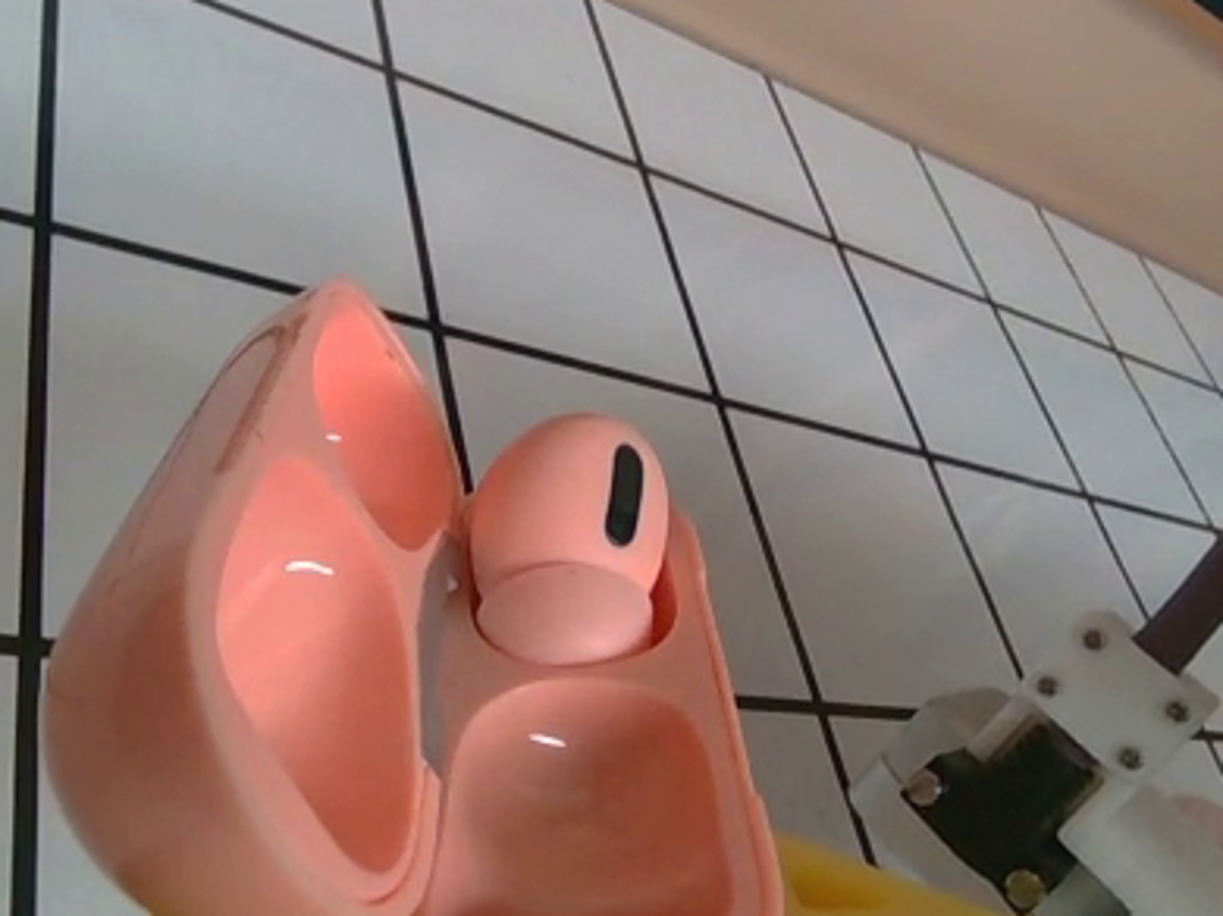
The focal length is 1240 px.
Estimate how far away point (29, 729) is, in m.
0.208
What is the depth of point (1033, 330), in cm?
55.5
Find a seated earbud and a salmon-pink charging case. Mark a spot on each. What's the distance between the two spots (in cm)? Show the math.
Seated earbud: at (566, 519), depth ≈ 8.7 cm
Salmon-pink charging case: at (268, 644), depth ≈ 6.8 cm
Difference across the image ≈ 1.8 cm
Depth difference = 8.7 - 6.8 = 1.9 cm
Straight-line distance = √(difference across the image² + depth difference²) = √(1.8² + 1.9²) = 2.6 cm
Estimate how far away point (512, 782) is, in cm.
7.5
